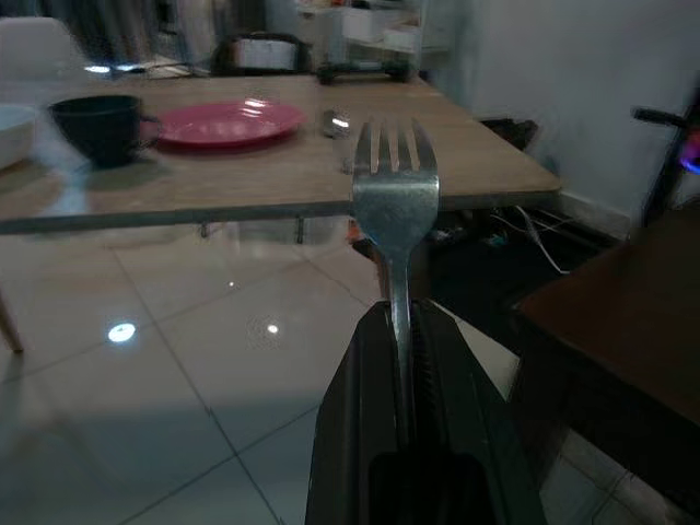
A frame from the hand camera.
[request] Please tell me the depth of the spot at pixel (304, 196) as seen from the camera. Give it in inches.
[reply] Depth: 16.4 in.
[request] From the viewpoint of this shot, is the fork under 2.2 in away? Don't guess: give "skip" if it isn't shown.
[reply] No
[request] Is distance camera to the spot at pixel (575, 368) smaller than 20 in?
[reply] Yes
